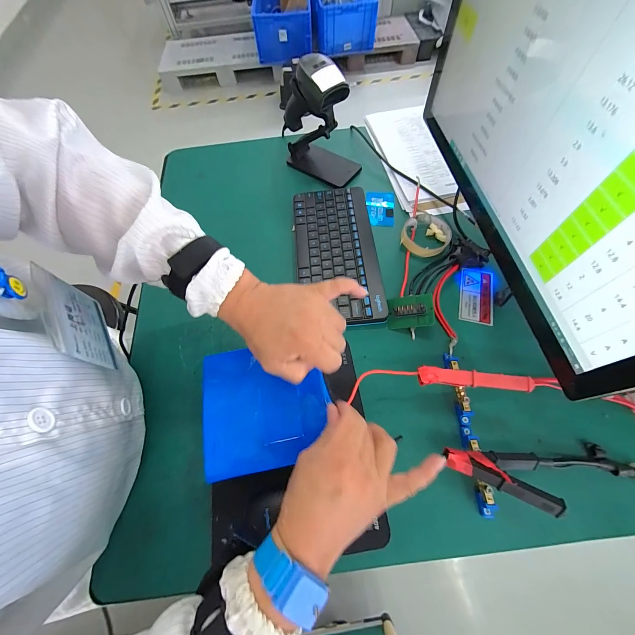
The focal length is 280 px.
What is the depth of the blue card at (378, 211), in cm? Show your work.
Edges: (380, 192), (380, 226)
Real size: about 6.7 cm
Apparent size = 226 - 192 = 34 px
Distance from the camera = focal length * real size / apparent size = 280 * 6.7 / 34 = 55.2 cm
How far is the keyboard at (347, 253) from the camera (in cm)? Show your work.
Edges: (322, 190), (349, 324)
Real size: about 24.3 cm
Apparent size = sqrt((349 - 322)^2 + (324 - 190)^2) = 137 px
Distance from the camera = focal length * real size / apparent size = 280 * 24.3 / 137 = 49.7 cm
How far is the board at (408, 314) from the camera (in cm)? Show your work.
Edges: (388, 312), (434, 312)
Real size: about 6.9 cm
Apparent size = 434 - 388 = 46 px
Distance from the camera = focal length * real size / apparent size = 280 * 6.9 / 46 = 42.0 cm
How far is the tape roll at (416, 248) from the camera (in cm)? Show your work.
Edges: (400, 235), (451, 235)
Real size: about 9.2 cm
Apparent size = 451 - 400 = 51 px
Distance from the camera = focal length * real size / apparent size = 280 * 9.2 / 51 = 50.5 cm
